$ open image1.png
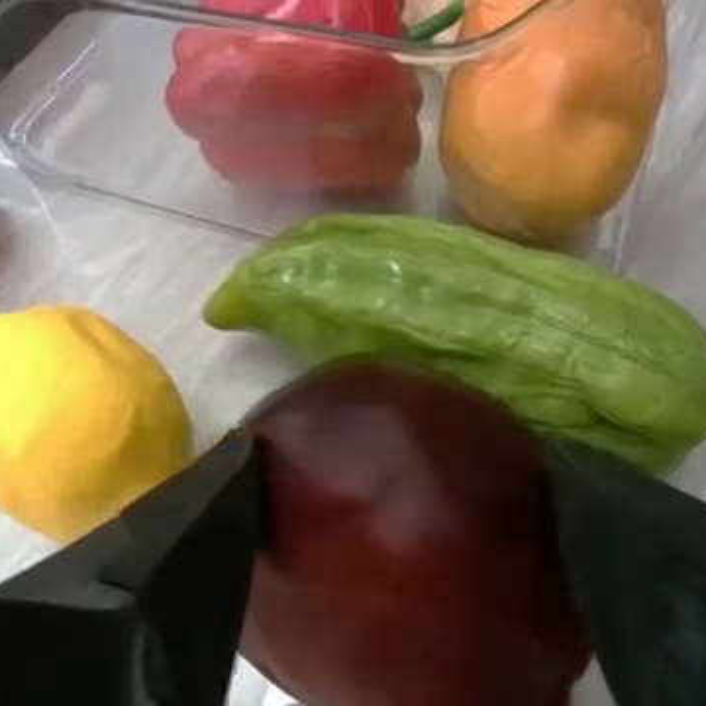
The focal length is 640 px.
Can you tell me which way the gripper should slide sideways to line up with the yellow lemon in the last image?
left

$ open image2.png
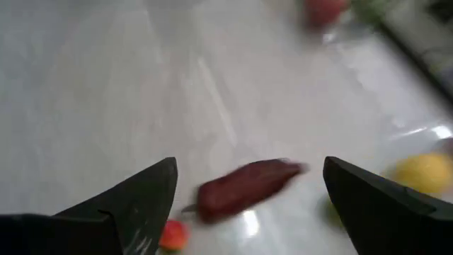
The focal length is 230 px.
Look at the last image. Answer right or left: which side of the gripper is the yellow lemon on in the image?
right

